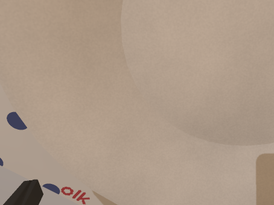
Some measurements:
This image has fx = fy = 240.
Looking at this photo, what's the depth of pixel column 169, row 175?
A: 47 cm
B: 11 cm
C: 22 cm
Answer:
B
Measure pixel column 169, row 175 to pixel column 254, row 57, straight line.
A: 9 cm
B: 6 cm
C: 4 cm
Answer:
B
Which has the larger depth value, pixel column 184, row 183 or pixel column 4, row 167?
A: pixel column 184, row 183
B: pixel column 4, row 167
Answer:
B
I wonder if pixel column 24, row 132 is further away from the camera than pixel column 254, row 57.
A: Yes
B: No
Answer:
A
